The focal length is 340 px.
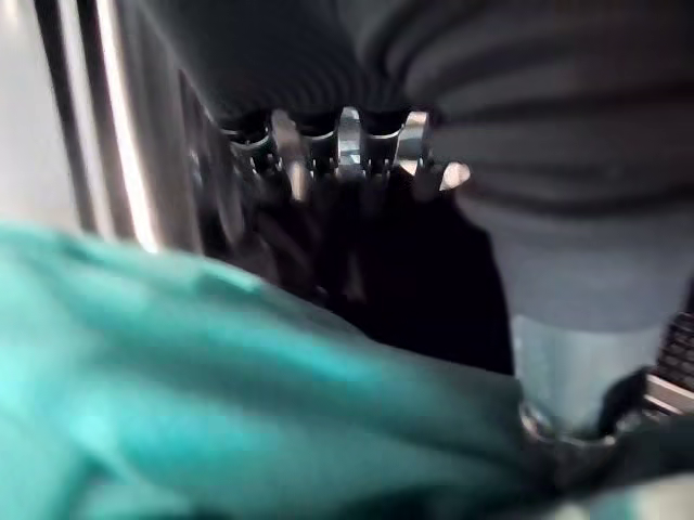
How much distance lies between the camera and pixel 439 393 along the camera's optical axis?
0.257ft

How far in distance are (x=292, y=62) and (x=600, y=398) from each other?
0.081 m

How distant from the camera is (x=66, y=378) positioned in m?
0.077

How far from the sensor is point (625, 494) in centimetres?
6.4

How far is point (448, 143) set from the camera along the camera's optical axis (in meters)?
0.053

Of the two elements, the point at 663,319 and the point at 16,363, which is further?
the point at 16,363

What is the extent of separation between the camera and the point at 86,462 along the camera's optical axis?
7.3cm

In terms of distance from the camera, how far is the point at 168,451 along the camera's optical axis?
0.233 ft

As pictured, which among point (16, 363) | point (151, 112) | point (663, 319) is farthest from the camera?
point (151, 112)

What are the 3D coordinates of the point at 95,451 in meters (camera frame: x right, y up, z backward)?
(-0.055, -0.037, -0.073)

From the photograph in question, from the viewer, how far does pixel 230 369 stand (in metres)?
0.079

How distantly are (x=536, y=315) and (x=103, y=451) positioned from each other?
9.2 cm

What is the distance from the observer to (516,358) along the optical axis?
0.072 metres

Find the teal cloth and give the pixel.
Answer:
[217, 378]

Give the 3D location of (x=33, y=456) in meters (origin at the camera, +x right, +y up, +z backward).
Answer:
(-0.069, -0.038, -0.072)

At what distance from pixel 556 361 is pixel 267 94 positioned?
7.5 cm

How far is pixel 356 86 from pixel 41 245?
98mm

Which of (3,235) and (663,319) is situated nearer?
(663,319)
